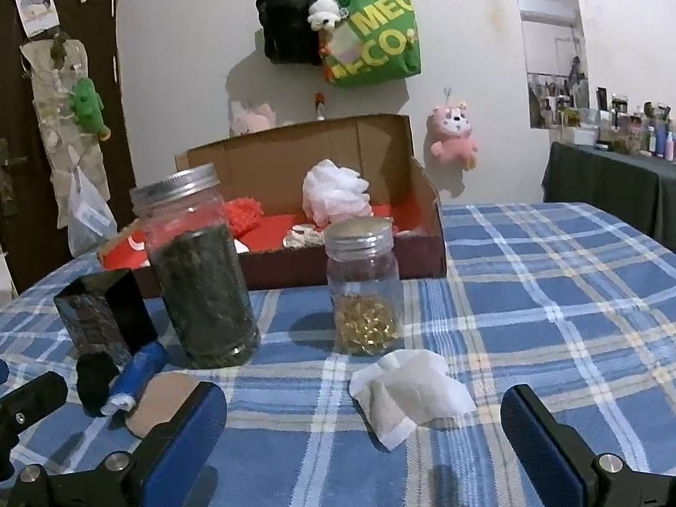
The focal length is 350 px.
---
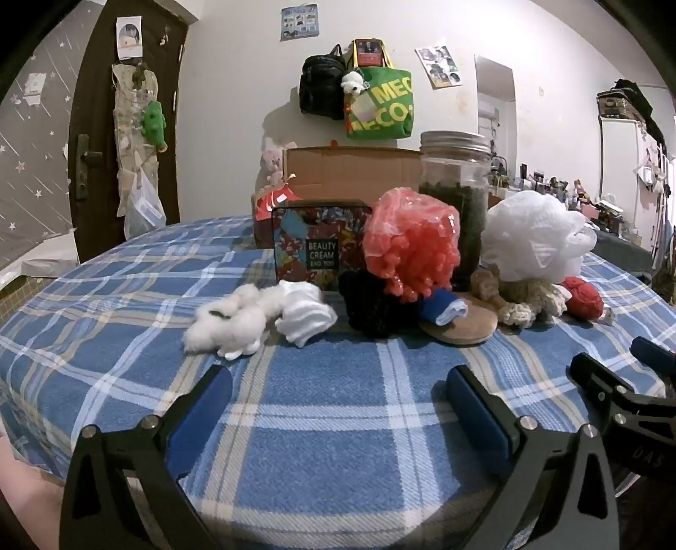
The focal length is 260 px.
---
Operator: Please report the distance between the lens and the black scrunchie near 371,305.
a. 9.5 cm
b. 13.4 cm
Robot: b. 13.4 cm
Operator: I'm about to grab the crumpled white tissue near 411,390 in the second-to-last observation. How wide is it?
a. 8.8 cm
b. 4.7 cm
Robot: b. 4.7 cm
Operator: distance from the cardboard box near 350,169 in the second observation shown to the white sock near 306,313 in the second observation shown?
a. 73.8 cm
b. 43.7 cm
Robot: b. 43.7 cm
